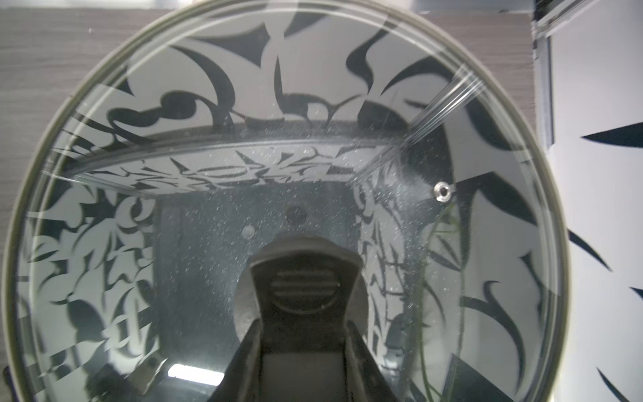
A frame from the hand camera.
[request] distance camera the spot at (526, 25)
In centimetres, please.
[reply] 23.9cm
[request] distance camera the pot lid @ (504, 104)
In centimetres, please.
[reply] 10.0cm
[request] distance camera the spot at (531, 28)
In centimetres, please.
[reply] 23.9cm
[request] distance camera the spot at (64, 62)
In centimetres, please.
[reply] 21.8cm
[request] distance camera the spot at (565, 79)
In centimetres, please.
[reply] 25.0cm
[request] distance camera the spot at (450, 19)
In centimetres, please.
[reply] 22.9cm
